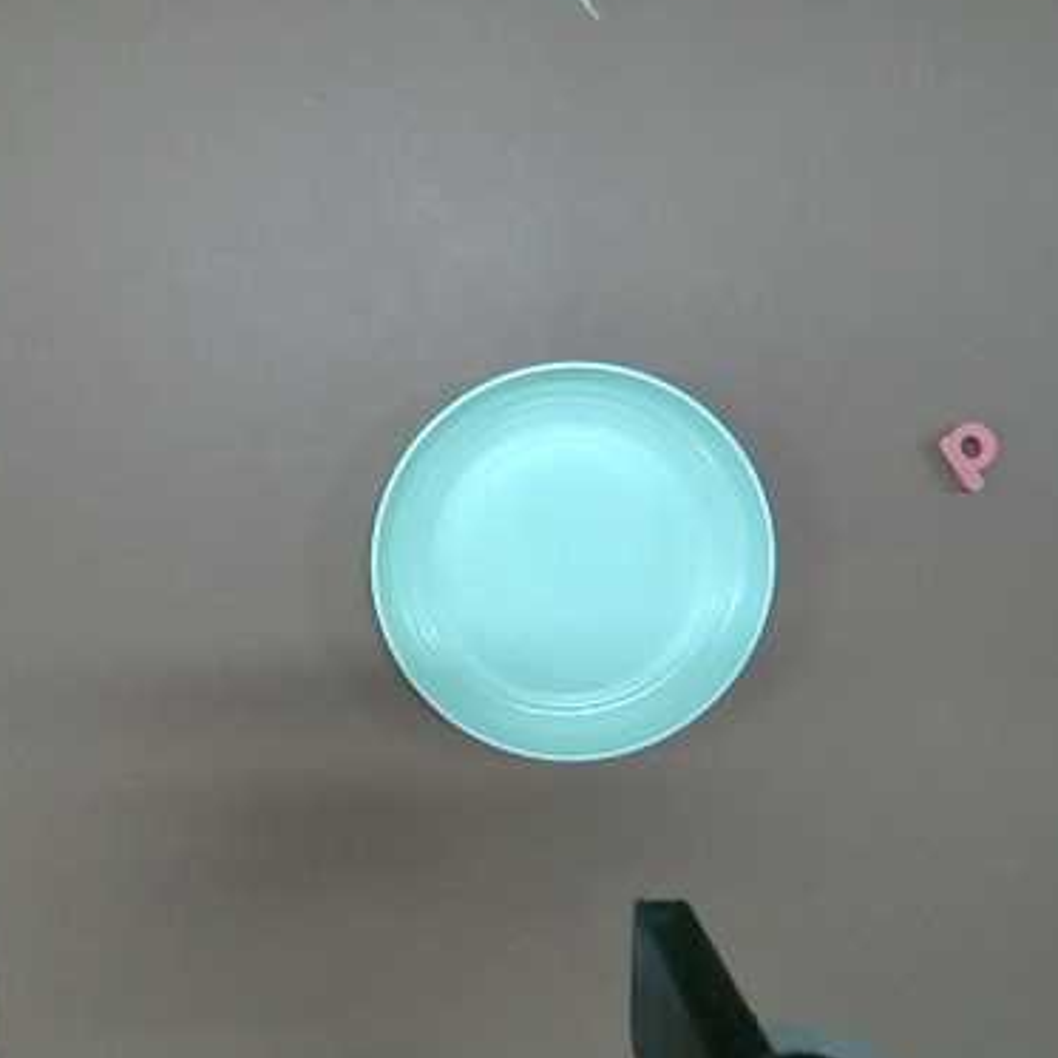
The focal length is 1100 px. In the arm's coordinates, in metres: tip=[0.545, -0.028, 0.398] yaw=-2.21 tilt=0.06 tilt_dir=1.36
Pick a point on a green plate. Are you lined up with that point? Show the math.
Green plate: at (577, 531)
Going straight down, the gripper lands at: (401, 547)
Offset right in the image ≈ 0.088 m
Offset up in the image ≈ 0.004 m
Image right, in the arm's axes = (cos(yaw), sin(yaw)) = (cos(-2.21), sin(-2.21)) = (-0.597, -0.803)
Image up, in the arm's axes = (-sin(yaw), cos(yaw)) = (0.803, -0.597)
Move = offset right × image right + offset up × image up = 0.088 × (-0.597, -0.803) + 0.004 × (0.803, -0.597) = (-0.049, -0.073) m
Goal = tip + move = (0.545, -0.028) + (-0.049, -0.073) = (0.496, -0.101) m
Distance to move = √((-0.049)² + (-0.073)²) = 0.088 m
Lined up (within 0.02 m)? 0.088 ≥ 0.02, so no
